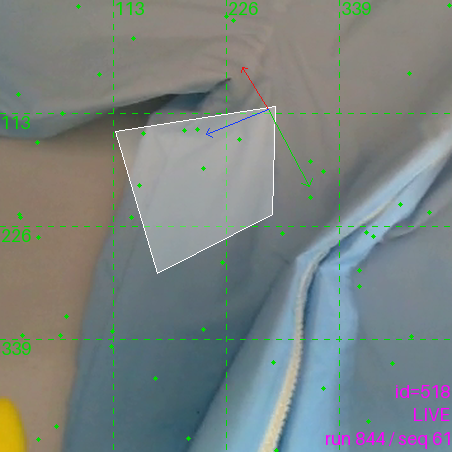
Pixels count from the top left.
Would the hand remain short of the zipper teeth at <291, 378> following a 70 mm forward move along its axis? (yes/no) Yes
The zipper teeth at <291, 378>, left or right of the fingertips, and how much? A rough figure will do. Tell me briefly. Approximately 10 mm right.
